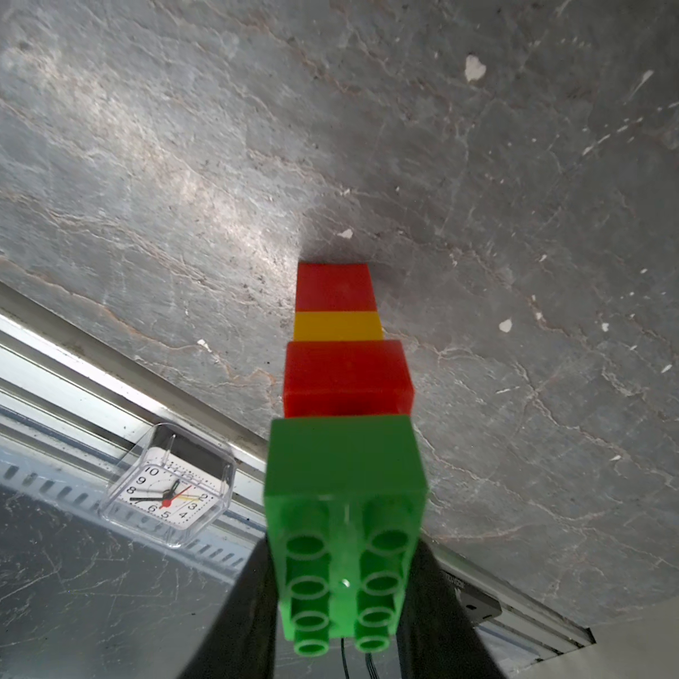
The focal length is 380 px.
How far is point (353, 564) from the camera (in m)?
0.079
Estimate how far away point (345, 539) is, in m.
0.076
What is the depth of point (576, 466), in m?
0.277
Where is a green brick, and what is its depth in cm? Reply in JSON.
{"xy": [344, 486], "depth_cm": 7.2}
